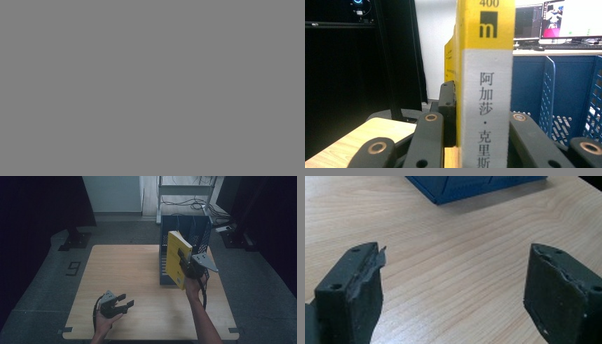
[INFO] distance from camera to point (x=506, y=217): 0.35 metres
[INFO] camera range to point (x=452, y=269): 0.25 metres
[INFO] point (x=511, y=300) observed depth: 0.25 metres
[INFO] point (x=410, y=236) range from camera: 0.27 metres
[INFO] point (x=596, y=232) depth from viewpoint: 0.39 metres
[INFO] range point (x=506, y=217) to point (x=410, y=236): 0.14 metres
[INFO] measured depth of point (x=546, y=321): 0.10 metres
